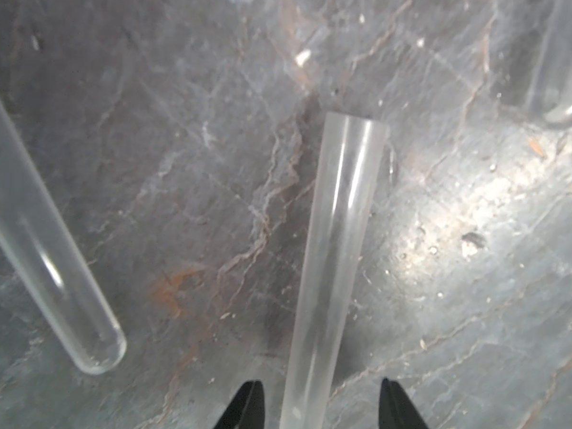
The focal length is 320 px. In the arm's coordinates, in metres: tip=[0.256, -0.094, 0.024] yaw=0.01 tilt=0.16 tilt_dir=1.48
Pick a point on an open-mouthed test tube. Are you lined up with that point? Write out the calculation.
Open-mouthed test tube: at (327, 291)
Spot straight below the gripper: (319, 365)
Gap right in the image ≈ 0.002 m
Gap up in the image ≈ 0.027 m
Image right, in the arm's axes = (cos(yaw), sin(yaw)) = (cos(0.01), sin(0.01)) = (1.000, 0.010)
Image up, in the arm's axes = (-sin(yaw), cos(yaw)) = (-0.010, 1.000)
Move = gap right * image right + gap up * image up = 0.002 * (1.000, 0.010) + 0.027 * (-0.010, 1.000) = (0.002, 0.027) m
Goal = tip + move = (0.256, -0.094) + (0.002, 0.027) = (0.258, -0.067) m
Length of the move = sqrt(0.002^2 + 0.027^2) = 0.027 m
Lined up (within 0.02 m)? 0.027 >= 0.02, so no
